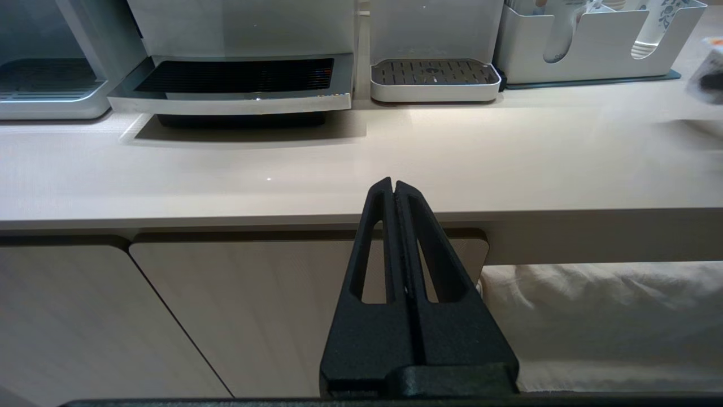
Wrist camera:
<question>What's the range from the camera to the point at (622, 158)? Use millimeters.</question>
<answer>441 millimeters</answer>
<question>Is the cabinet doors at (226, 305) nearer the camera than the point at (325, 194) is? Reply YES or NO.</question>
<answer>NO</answer>
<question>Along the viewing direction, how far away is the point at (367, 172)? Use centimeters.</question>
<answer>43 centimeters</answer>
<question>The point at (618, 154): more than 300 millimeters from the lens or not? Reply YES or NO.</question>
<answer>YES</answer>
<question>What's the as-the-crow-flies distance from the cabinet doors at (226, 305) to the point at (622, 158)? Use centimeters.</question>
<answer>53 centimeters</answer>
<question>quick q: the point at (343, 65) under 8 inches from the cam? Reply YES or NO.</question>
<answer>NO</answer>
